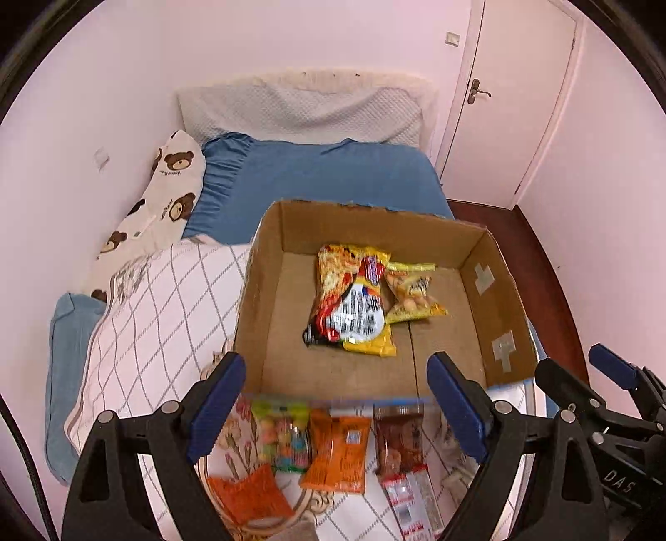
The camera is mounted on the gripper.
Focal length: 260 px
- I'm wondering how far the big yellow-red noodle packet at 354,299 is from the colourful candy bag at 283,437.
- 19.9 centimetres
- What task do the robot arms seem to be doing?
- Packing or unpacking snack packets
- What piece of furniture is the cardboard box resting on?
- A bed
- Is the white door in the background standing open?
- No, the door is closed.
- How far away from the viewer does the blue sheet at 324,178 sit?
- 114.4 centimetres
